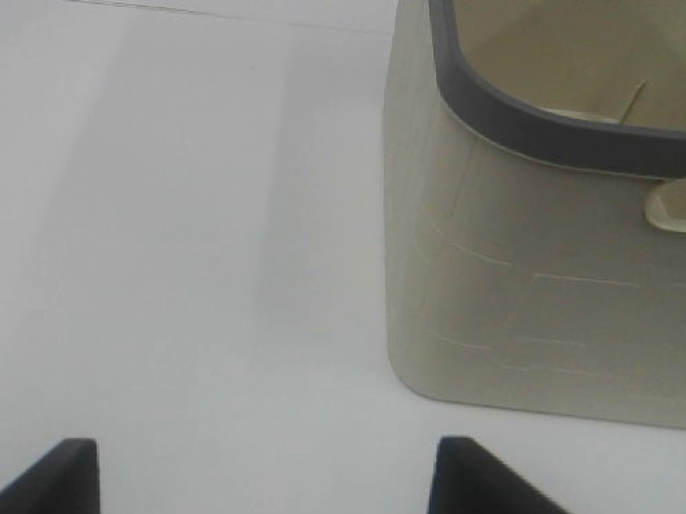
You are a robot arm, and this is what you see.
### Would you say the beige bin @ column 514, row 304 is less than 100 mm from the gripper's fingertips? Reply YES or NO.
NO

